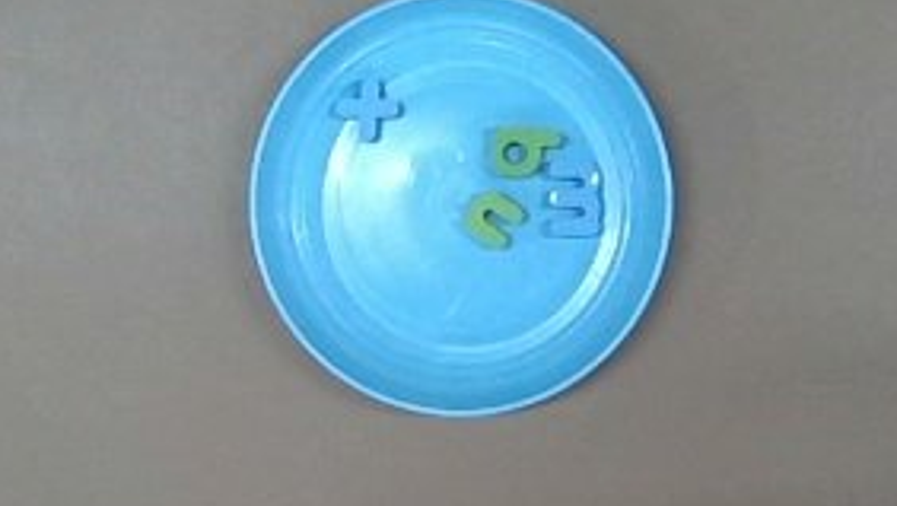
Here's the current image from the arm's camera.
**The blue plate @ [462, 170]: how wide?**
19.9 cm

**i need the depth for the blue cross @ [364, 106]**
59.1 cm

**How far does the blue cross @ [364, 106] sit from the blue plate @ [462, 170]?**
5.6 cm

**What's the distance from my viewpoint to the blue plate @ [462, 170]?**
59.6 cm

